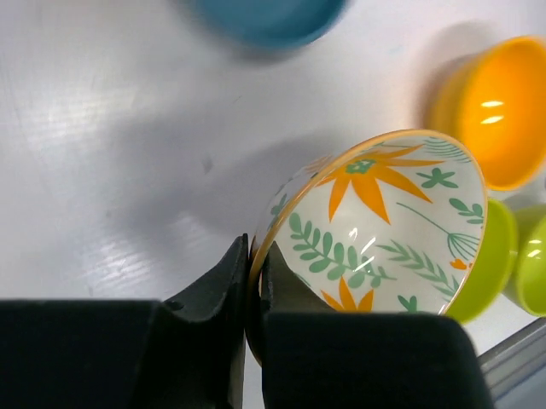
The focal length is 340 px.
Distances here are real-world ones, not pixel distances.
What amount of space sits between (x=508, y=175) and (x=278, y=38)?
0.22m

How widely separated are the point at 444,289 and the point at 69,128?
22.7cm

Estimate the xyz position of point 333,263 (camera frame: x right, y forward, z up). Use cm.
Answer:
(3.4, 18.1, -3.1)

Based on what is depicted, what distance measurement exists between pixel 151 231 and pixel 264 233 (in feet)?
0.45

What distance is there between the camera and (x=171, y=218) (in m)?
0.23

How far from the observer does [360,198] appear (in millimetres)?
176

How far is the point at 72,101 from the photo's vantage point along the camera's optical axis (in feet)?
0.64

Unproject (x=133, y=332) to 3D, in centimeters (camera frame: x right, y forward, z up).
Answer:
(-1.3, 3.2, -1.2)

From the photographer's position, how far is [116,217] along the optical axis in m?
0.22

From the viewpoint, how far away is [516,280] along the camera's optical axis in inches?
11.56

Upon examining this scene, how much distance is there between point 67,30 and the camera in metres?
0.19

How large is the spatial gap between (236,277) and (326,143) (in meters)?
0.18

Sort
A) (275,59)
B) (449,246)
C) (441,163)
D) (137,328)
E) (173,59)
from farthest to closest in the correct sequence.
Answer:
(275,59) > (173,59) > (449,246) > (441,163) > (137,328)

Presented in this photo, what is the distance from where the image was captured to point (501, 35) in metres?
0.30

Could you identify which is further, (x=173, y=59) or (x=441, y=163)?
(x=173, y=59)

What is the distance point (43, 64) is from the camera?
0.18 metres

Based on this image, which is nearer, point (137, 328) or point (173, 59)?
point (137, 328)

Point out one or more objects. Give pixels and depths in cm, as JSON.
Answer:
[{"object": "floral bowl", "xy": [384, 230], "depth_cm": 18.1}]
